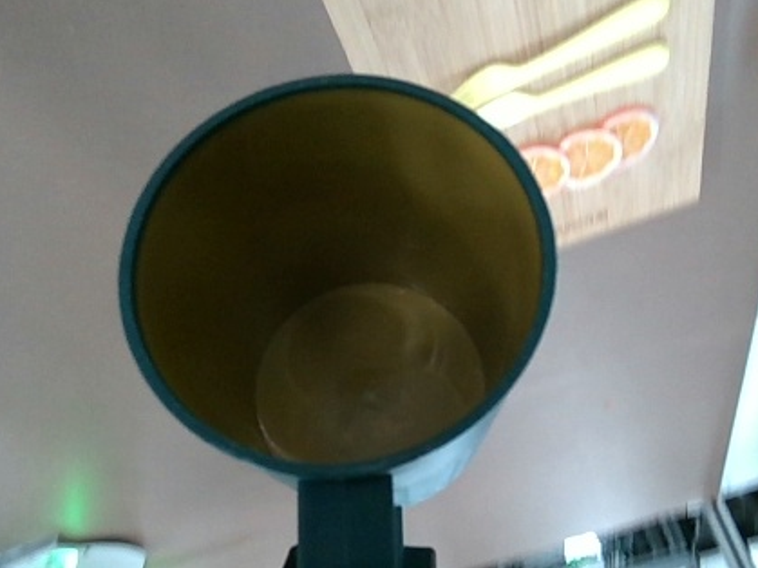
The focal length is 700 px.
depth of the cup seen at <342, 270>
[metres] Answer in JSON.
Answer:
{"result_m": 0.216}
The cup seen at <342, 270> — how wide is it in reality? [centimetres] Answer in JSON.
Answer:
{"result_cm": 8.1}
